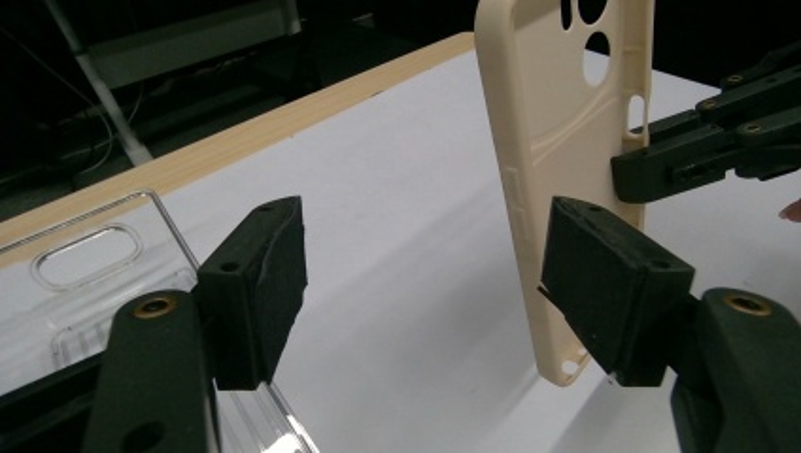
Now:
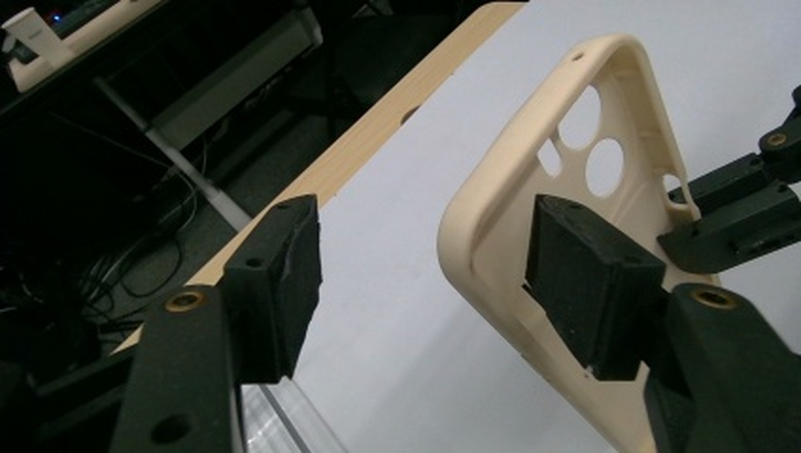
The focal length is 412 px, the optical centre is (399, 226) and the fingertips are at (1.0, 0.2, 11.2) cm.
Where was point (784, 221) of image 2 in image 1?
[711, 153]
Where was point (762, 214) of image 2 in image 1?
[697, 143]
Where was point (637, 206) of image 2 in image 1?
[605, 116]
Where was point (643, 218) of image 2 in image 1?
[606, 132]
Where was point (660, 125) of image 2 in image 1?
[646, 39]
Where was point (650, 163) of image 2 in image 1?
[624, 81]
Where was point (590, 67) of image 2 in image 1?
out of view
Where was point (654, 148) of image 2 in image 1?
[632, 66]
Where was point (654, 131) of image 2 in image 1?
[639, 44]
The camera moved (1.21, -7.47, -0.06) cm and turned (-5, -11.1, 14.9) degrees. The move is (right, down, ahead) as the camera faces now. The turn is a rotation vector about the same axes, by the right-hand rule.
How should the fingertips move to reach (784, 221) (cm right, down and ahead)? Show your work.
Match in image 1: (711, 153)
Lens distortion: small
Corrected for the turn = (711, 153) rotated by (5, 11.1, -14.9) degrees = (829, -11)
Disparity in y = -11 - 221 = -232 px
Pixels from centre = -11 - 226 = -237 px
Depth = (focal length * move down - pixels from centre * move ahead) / disparity = (412 * (-7.47) - (-237) * (-0.06)) / (-232) = (-3077.64 - 14.22) / (-232) = -3091.86 / (-232) = 13.3 cm
Right of the camera: about 12.6 cm
Down from the camera: about -0.2 cm
Offset = (right, down, depth) - fingertips = (12.6, -0.2, 13.3) - (1.0, 0.2, 11.2) = (11.6, -0.4, 2.1) cm
Between the fingers? no
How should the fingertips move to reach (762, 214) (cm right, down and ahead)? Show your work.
Match in image 1: (697, 143)
Lens distortion: small
Corrected for the turn = (697, 143) rotated by (5, 11.1, -14.9) degrees = (807, -17)
Disparity in y = -17 - 214 = -231 px
Pixels from centre = -17 - 226 = -243 px
Depth = (focal length * move down - pixels from centre * move ahead) / disparity = (412 * (-7.47) - (-243) * (-0.06)) / (-231) = (-3077.64 - 14.58) / (-231) = -3092.22 / (-231) = 13.4 cm
Right of the camera = (x - centre x) * depth / focal length = (762 - 399) * 13.4 / 412 = 11.8 cm
Down from the camera = (y - centre y) * depth / focal length = (214 - 226) * 13.4 / 412 = -0.4 cm
Offset = (right, down, depth) - fingertips = (11.8, -0.4, 13.4) - (1.0, 0.2, 11.2) = (10.8, -0.6, 2.2) cm
Between the fingers? no
